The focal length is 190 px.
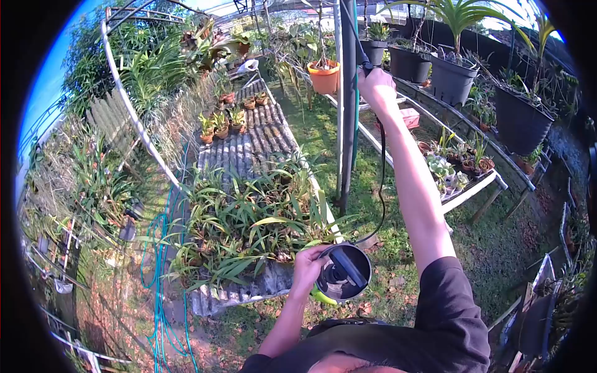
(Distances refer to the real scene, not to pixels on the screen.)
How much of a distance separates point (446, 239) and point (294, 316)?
353 millimetres

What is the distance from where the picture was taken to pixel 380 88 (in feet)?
1.044

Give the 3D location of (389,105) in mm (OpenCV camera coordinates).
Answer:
(150, -161, 314)

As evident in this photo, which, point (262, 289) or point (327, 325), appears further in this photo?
point (262, 289)

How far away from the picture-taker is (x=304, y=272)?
0.401m

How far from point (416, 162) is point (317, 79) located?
833mm

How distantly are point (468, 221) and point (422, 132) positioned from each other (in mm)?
1550

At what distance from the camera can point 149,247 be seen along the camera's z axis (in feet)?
5.031

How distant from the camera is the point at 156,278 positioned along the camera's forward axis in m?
1.282

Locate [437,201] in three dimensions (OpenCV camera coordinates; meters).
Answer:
(0.231, 0.019, 0.289)

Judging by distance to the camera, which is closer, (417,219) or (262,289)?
(417,219)

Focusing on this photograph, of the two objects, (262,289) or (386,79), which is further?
(262,289)

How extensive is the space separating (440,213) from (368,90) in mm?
272

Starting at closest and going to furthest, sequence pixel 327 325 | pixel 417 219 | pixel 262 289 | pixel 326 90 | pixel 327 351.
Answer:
pixel 327 351 → pixel 417 219 → pixel 327 325 → pixel 262 289 → pixel 326 90

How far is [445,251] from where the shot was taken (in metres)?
0.242

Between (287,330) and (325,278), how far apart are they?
0.562 ft

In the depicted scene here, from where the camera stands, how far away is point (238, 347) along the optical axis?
3.352 feet

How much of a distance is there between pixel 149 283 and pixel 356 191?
238.7 centimetres

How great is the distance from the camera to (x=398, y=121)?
31.3 centimetres

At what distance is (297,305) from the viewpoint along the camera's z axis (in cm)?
37.7

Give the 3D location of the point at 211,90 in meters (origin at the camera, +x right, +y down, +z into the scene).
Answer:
(-1.316, -1.348, 2.063)

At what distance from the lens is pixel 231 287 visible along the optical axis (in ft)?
2.843

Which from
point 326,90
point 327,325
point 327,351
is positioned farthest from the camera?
point 326,90
